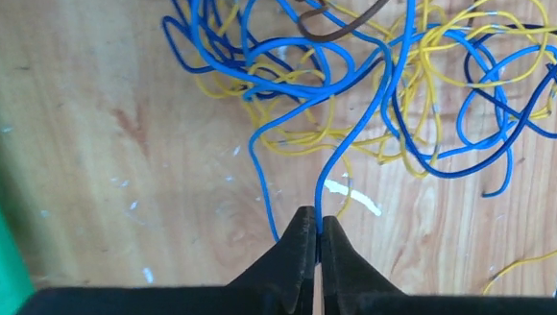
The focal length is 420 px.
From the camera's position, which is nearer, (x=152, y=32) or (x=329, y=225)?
(x=329, y=225)

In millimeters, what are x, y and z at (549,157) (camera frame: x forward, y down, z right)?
(182, 0, 127)

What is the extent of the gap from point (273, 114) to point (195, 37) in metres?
0.04

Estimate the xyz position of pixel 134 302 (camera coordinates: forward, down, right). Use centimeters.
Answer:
(3.5, 1.2, -1.2)

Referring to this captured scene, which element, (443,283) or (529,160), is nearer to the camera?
(529,160)

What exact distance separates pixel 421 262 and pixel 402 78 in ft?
0.31

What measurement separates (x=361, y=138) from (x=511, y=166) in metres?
0.07

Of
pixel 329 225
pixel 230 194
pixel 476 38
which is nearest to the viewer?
pixel 329 225

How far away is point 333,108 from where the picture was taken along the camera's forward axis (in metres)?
0.17

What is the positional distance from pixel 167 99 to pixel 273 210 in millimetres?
68

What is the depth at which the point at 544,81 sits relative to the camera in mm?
164

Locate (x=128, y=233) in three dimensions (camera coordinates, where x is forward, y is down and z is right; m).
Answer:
(0.201, 0.036, -0.070)

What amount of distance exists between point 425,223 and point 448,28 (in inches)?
3.57

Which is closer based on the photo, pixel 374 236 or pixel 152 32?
pixel 152 32

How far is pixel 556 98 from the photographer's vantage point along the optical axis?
0.566 feet

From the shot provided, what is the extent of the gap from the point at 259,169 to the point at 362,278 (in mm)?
107

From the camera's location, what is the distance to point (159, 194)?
194 millimetres

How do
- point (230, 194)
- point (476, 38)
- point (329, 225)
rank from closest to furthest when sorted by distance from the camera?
point (329, 225)
point (476, 38)
point (230, 194)

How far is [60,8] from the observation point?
168mm

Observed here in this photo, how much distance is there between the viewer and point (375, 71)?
17.1 centimetres

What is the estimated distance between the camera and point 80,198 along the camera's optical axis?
0.20m

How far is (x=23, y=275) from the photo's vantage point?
0.18 meters

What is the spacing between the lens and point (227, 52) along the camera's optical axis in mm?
169
